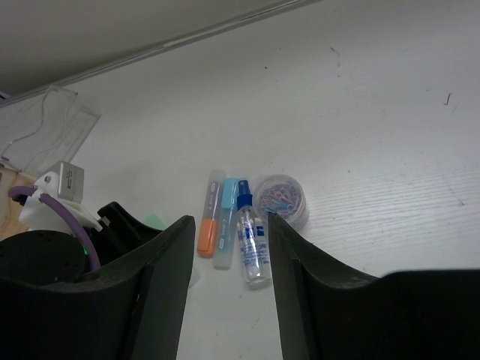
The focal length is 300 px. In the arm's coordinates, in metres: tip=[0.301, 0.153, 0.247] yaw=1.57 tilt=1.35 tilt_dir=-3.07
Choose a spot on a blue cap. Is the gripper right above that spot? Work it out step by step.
Blue cap: at (229, 196)
Spot straight below the gripper: (299, 281)
Gap right in the picture ≈ -0.078 m
Gap up in the picture ≈ 0.109 m
Picture right, in the arm's axes = (cos(yaw), sin(yaw)) = (cos(1.57), sin(1.57)) = (0.001, 1.000)
Picture up, in the arm's axes = (-sin(yaw), cos(yaw)) = (-1.000, 0.001)
Move = gap right × picture right + gap up × picture up = -0.078 × (0.001, 1.000) + 0.109 × (-1.000, 0.001) = (-0.109, -0.078) m
Goal = tip + move = (0.301, 0.153) + (-0.109, -0.078) = (0.192, 0.075) m
Distance to move = √((-0.109)² + (-0.078)²) = 0.134 m
Lined up (within 0.02 m)? 0.134 ≥ 0.02, so no
